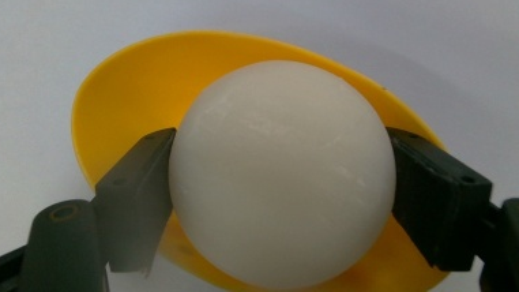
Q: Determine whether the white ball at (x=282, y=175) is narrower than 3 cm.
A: no
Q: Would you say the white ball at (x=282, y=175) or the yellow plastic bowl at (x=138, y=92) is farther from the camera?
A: the yellow plastic bowl
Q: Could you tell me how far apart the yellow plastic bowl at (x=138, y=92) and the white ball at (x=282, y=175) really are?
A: 0.069 m
